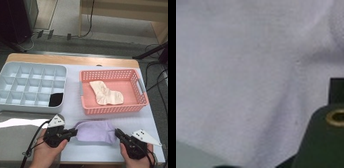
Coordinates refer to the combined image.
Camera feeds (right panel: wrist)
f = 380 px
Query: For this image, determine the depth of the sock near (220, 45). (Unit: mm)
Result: 170 millimetres
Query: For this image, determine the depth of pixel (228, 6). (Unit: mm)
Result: 169 millimetres
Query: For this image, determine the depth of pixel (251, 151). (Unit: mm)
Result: 133 millimetres
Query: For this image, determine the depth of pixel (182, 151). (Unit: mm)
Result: 189 millimetres
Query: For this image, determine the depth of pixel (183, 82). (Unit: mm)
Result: 174 millimetres
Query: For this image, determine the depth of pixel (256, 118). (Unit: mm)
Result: 139 millimetres
